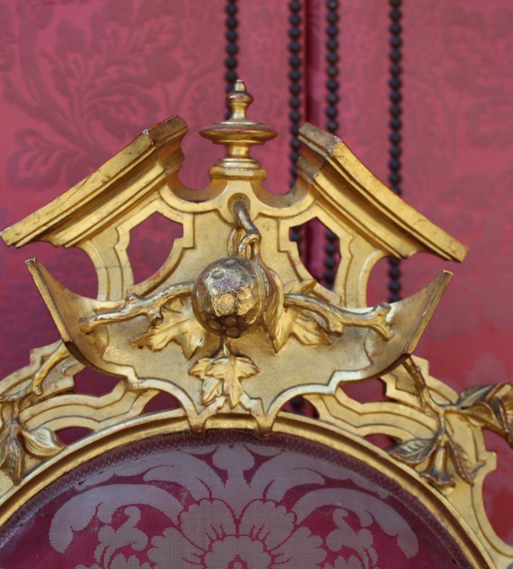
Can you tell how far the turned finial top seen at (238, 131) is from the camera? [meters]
0.840 m.

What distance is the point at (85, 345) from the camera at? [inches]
32.3 in.

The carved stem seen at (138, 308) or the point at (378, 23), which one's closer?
The carved stem seen at (138, 308).

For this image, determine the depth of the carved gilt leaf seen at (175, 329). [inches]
33.1 in.

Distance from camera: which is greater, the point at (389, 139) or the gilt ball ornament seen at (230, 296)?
The point at (389, 139).

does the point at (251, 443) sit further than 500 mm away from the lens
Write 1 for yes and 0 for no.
1

